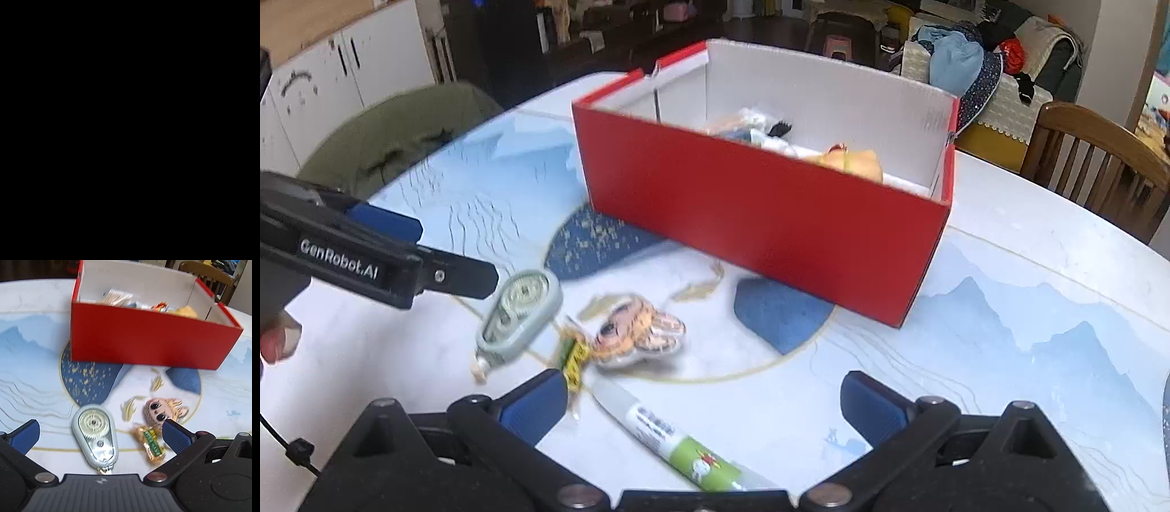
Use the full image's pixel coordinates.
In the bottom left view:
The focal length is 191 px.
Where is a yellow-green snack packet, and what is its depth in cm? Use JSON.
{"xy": [150, 441], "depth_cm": 21.4}
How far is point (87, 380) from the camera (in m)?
0.285
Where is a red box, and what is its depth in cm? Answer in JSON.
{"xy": [144, 338], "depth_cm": 26.5}
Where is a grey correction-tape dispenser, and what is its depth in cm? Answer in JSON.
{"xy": [95, 435], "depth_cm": 21.6}
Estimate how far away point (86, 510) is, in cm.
4.3
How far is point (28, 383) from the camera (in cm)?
26.9
